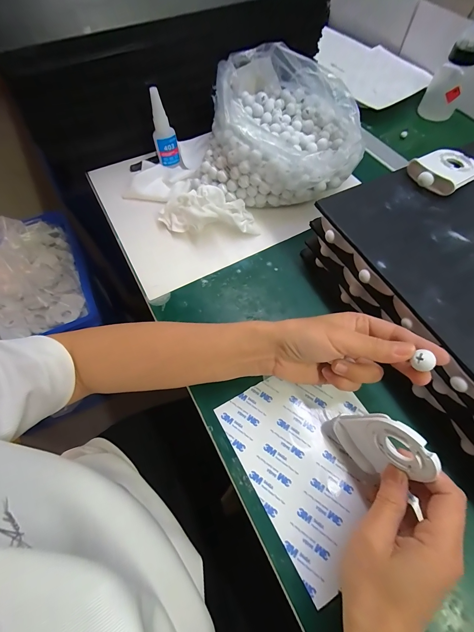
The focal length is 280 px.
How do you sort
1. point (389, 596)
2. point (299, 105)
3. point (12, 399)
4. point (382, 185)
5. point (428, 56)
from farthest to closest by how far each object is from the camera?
point (428, 56) > point (299, 105) > point (382, 185) > point (12, 399) > point (389, 596)

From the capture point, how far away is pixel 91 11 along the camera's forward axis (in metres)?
0.400

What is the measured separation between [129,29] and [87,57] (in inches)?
2.56

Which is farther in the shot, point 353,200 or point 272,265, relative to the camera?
point 272,265

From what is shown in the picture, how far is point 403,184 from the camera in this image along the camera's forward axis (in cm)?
33.4

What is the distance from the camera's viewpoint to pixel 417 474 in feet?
0.696

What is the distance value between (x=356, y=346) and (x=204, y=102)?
470 mm

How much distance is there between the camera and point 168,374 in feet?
0.913

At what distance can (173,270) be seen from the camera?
16.94 inches

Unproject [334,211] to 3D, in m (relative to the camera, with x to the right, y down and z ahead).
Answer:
(0.105, -0.112, 0.302)

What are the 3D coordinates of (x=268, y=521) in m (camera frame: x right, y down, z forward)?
(0.027, 0.180, 0.246)

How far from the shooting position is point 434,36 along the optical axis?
56.7cm

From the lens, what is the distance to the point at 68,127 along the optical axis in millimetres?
439

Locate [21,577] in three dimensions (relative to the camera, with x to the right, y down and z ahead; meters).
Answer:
(-0.130, 0.157, 0.170)

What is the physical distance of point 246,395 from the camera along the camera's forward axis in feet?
0.982

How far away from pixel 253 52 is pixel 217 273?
0.368 meters

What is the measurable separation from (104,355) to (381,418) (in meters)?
0.258

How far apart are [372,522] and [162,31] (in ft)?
1.911

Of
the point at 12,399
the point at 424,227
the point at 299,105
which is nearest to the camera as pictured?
the point at 12,399

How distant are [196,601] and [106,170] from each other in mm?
610

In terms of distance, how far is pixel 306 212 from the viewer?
0.423 meters

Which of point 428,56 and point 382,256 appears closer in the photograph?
point 382,256
